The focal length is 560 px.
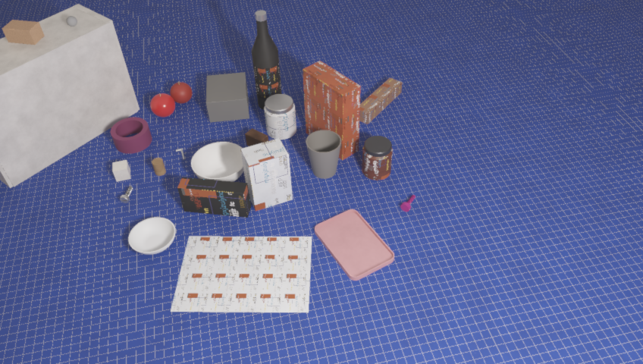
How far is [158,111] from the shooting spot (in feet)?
5.448

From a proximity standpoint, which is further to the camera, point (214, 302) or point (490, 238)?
point (490, 238)

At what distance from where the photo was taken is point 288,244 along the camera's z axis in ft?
4.389

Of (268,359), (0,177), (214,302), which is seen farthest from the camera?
(0,177)

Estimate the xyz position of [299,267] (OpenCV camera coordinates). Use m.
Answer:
(-0.051, 0.195, 1.290)

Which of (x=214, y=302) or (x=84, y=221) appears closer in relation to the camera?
(x=214, y=302)

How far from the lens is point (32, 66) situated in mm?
1395

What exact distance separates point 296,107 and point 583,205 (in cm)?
84.2

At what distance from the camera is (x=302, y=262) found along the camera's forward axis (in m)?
1.299

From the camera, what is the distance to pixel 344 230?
1.360m

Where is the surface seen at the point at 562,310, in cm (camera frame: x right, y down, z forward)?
(50.9, 27.2, 119.4)

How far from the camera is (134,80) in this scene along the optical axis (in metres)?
1.844

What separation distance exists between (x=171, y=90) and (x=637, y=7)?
172.6 cm

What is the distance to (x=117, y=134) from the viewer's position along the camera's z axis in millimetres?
1595

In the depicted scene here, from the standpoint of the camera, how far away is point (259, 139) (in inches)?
60.91

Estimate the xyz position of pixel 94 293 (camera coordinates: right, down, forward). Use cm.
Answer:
(-50.4, 24.8, 125.1)

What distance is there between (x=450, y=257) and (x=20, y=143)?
1121mm

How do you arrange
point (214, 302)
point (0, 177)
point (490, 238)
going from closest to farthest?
1. point (214, 302)
2. point (490, 238)
3. point (0, 177)

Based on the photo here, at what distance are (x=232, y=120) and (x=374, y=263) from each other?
0.663 metres

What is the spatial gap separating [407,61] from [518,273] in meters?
0.880

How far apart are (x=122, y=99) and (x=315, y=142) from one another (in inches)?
23.96

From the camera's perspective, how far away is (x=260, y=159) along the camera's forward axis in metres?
1.322

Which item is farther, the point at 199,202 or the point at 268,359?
the point at 199,202
